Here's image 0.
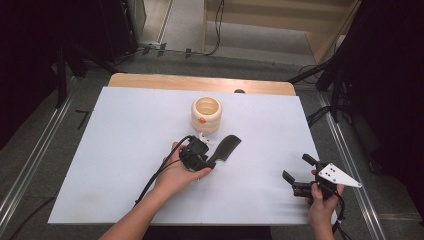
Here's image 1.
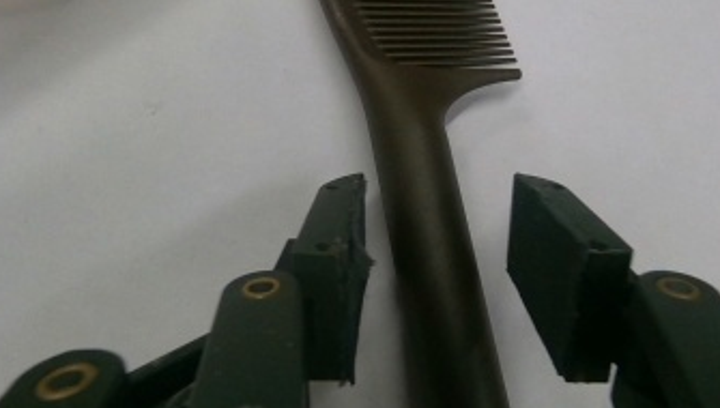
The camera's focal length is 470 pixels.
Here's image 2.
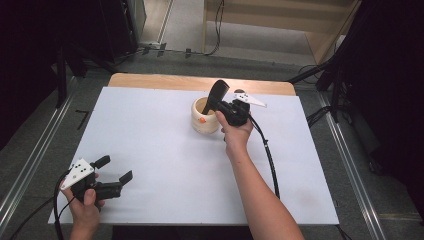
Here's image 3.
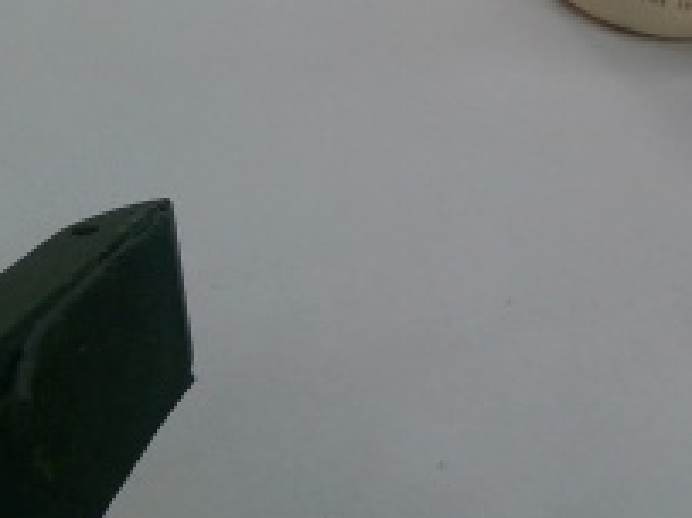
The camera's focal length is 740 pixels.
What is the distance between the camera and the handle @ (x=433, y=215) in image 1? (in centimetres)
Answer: Around 9 centimetres
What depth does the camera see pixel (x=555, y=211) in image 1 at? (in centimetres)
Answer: Around 8 centimetres
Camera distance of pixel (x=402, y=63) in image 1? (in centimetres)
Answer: Around 12 centimetres
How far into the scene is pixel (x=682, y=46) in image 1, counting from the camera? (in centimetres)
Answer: Around 14 centimetres
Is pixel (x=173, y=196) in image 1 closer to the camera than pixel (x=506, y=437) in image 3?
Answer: Yes
